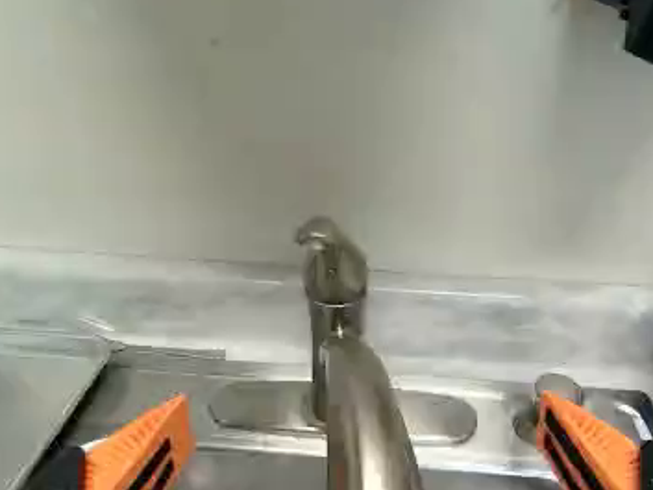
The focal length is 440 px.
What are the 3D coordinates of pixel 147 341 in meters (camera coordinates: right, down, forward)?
(-0.203, 0.111, 0.508)

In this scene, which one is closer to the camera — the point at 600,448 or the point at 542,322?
the point at 600,448

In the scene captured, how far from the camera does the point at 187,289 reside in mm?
469

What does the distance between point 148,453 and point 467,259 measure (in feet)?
1.143

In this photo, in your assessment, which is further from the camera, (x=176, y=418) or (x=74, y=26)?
(x=74, y=26)

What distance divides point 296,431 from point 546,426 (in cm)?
28.0

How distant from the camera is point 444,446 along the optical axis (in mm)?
379

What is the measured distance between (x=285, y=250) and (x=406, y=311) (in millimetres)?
137

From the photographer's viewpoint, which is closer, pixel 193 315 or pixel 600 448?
pixel 600 448

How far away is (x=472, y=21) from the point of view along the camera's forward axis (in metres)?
0.320

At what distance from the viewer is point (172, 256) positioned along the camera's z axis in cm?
47.8

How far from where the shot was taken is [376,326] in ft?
1.496

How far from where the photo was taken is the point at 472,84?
13.43 inches

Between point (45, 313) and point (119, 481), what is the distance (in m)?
0.461

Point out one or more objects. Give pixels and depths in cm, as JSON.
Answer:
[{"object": "wall", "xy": [215, 45], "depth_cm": 35.7}]

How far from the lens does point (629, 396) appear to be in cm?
41.1

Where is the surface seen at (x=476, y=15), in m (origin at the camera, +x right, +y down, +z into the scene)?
(0.103, -0.155, 0.318)

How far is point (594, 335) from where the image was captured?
41.8 centimetres
